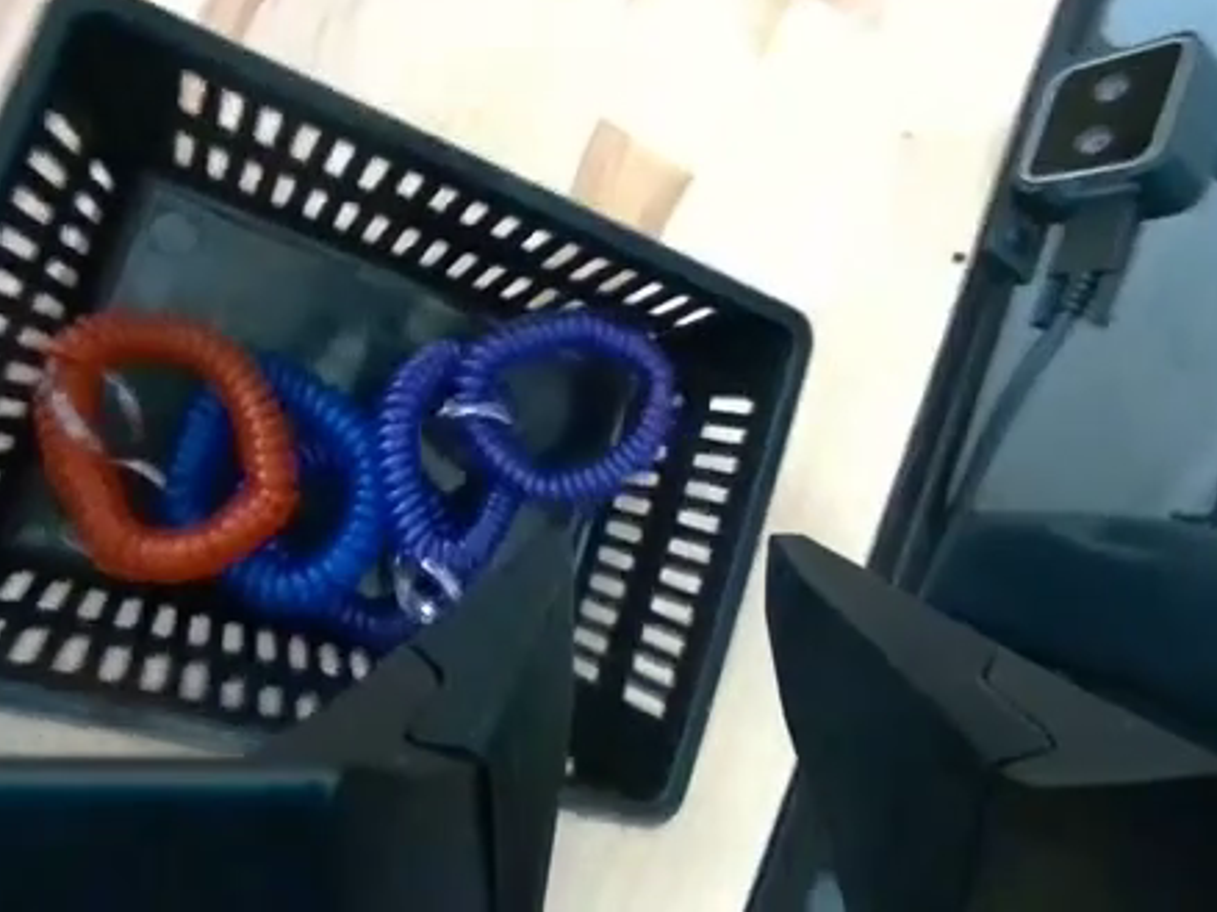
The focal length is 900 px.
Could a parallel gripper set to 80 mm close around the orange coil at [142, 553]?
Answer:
Yes
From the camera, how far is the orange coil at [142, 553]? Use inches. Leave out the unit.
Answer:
6.8
